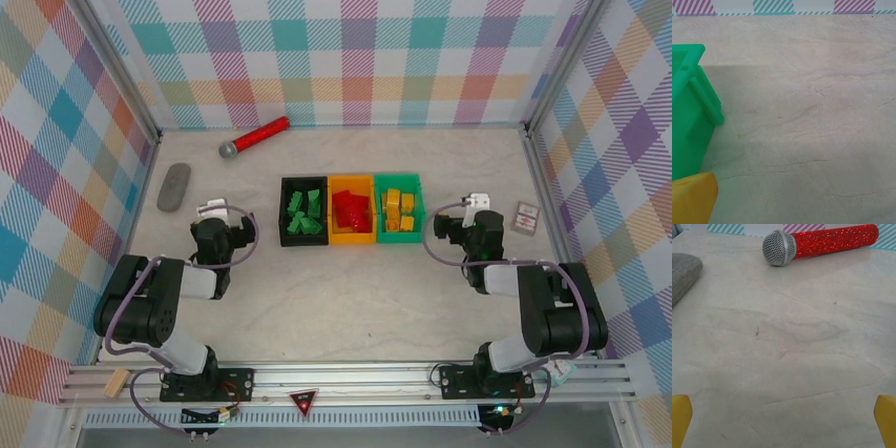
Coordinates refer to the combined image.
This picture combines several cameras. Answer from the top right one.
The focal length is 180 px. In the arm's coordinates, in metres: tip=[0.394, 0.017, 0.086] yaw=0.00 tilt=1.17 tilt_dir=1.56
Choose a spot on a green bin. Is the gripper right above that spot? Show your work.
Green bin: at (680, 117)
Going straight down, the gripper lands at: (807, 214)
Error right in the picture: about -0.095 m
Error up in the picture: about 0.054 m
Picture right, in the arm's axes = (cos(yaw), sin(yaw)) = (cos(0.00), sin(0.00)) = (1.000, 0.000)
Picture up, in the arm's axes = (-sin(yaw), cos(yaw)) = (0.000, 1.000)
Move = error right * picture right + error up * picture up = -0.095 * (1.000, 0.000) + 0.054 * (0.000, 1.000) = (-0.095, 0.054) m
New position = tip + move = (0.394, 0.017) + (-0.095, 0.054) = (0.299, 0.071) m
Distance to move = sqrt((-0.095)^2 + 0.054^2) = 0.109 m
Lined up (within 0.02 m)? 0.109 >= 0.02, so no
